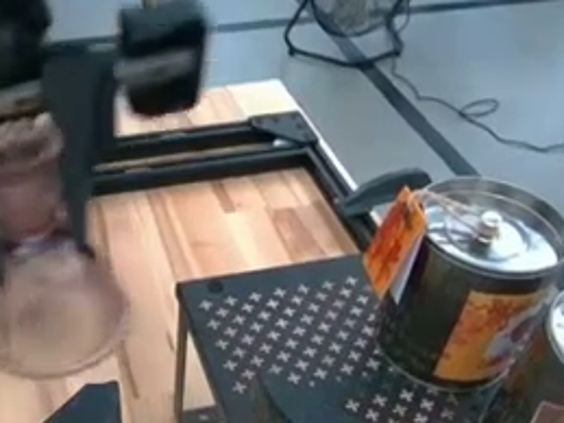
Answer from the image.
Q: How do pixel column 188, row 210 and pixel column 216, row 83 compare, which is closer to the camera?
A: Pixel column 188, row 210
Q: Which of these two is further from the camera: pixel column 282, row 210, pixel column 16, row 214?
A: Pixel column 282, row 210
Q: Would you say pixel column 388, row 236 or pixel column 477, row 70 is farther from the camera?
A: Pixel column 477, row 70
